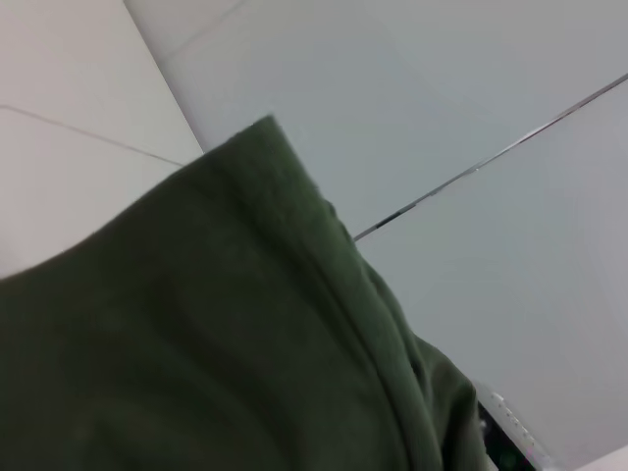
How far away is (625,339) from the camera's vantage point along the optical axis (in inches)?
27.51

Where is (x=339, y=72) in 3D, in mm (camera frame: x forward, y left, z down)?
(791, -41, -221)

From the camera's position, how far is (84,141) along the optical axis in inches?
21.54

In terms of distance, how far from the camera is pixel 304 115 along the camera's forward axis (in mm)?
804

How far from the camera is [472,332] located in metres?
0.743

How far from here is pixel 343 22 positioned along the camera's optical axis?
79.0cm

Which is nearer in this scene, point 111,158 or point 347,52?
point 111,158

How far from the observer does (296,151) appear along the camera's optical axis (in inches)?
31.74

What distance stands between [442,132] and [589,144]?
0.554ft

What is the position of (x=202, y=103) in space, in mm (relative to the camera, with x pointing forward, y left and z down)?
(846, 148, -191)

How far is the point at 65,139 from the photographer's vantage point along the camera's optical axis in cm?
51.8

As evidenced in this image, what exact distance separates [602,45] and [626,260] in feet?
0.825

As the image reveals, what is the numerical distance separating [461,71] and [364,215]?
8.48 inches

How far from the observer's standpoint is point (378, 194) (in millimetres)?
775

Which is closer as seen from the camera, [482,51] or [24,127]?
[24,127]

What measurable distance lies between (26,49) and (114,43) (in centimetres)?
22.8

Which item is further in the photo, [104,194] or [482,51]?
[482,51]
